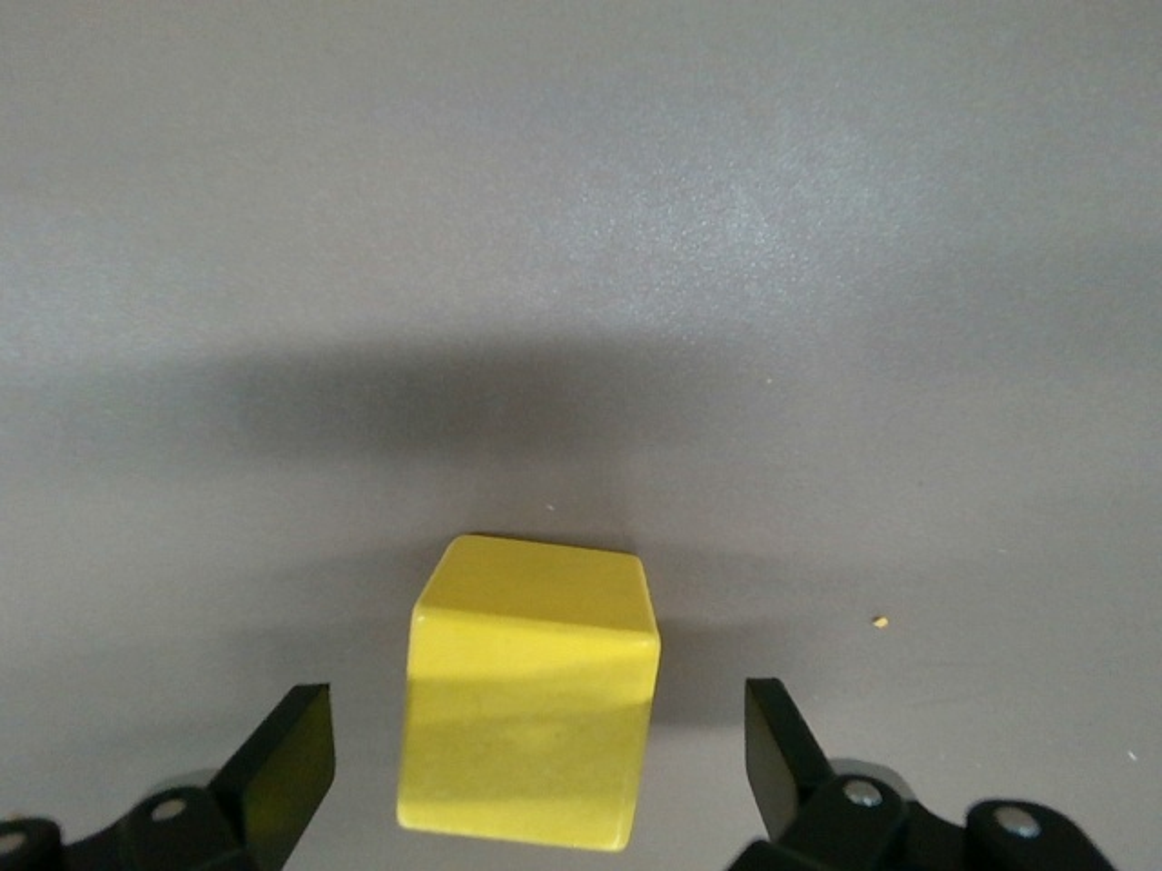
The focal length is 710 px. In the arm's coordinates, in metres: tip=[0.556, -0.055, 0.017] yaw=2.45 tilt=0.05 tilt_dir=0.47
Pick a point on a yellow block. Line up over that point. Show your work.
Yellow block: at (534, 648)
Going straight down, the gripper lands at: (539, 693)
Error right in the picture ≈ 0.001 m
Error up in the picture ≈ 0.023 m
Picture right, in the arm's axes = (cos(yaw), sin(yaw)) = (cos(2.45), sin(2.45)) = (-0.770, 0.638)
Picture up, in the arm's axes = (-sin(yaw), cos(yaw)) = (-0.638, -0.770)
Move = error right * picture right + error up * picture up = 0.001 * (-0.770, 0.638) + 0.023 * (-0.638, -0.770) = (-0.015, -0.017) m
Target = tip + move = (0.556, -0.055) + (-0.015, -0.017) = (0.541, -0.072) m
Distance to move = sqrt((-0.015)^2 + (-0.017)^2) = 0.023 m
Already lined up (within 0.02 m)? 0.023 >= 0.02, so no
